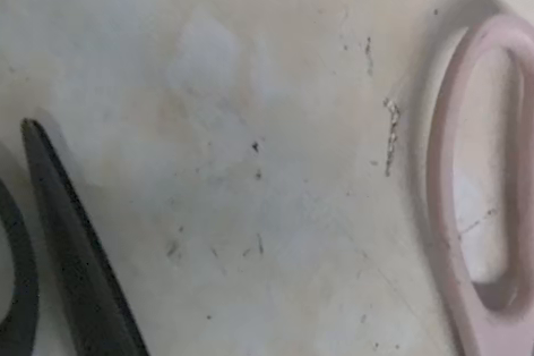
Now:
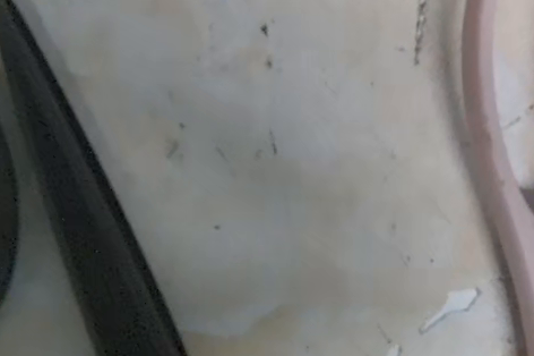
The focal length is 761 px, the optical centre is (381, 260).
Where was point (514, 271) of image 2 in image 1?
out of view
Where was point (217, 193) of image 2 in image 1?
[209, 287]
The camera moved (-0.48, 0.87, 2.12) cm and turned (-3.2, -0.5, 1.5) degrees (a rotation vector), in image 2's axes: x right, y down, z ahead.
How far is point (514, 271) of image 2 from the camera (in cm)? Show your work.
Same point in image 1: out of view, so can't triangulate
Depth by eye ≈ 15.3 cm
